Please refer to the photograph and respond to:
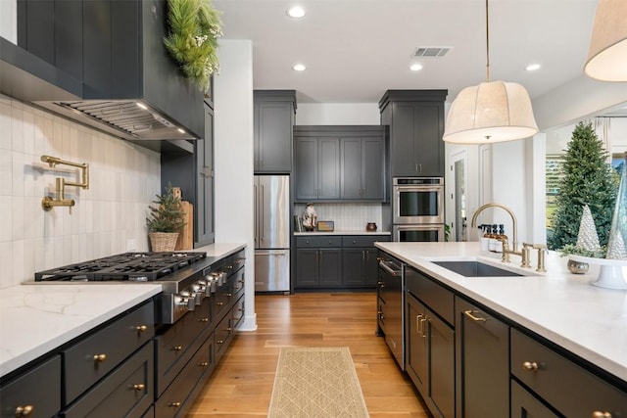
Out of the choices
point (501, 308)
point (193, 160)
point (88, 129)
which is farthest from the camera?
point (193, 160)

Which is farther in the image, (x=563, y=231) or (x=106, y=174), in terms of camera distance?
(x=563, y=231)

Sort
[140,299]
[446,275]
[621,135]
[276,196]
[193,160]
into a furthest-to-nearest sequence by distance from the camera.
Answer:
[621,135], [276,196], [193,160], [446,275], [140,299]

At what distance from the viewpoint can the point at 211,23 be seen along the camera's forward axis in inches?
85.7

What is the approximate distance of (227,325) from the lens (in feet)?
8.94

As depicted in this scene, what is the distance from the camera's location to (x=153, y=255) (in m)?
2.34

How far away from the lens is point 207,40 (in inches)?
87.4

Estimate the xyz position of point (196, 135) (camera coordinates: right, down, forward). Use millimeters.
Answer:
(-841, -528, 2457)

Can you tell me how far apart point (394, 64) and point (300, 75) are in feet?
3.93

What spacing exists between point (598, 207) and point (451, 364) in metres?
4.92

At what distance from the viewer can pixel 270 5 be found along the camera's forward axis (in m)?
2.93

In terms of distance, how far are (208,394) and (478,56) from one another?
14.1ft

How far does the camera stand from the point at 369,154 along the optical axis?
5340 millimetres

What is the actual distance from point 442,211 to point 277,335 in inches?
121

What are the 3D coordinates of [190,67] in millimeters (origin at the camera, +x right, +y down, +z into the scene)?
(-776, -897, 2160)

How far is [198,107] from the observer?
247 centimetres

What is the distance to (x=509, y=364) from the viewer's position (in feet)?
3.62

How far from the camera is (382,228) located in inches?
220

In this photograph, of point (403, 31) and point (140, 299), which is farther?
point (403, 31)

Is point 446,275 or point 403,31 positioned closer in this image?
point 446,275

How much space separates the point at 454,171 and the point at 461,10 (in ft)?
14.6

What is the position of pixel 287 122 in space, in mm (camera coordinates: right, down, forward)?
(-378, -1255, 4980)

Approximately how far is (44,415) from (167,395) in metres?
0.80
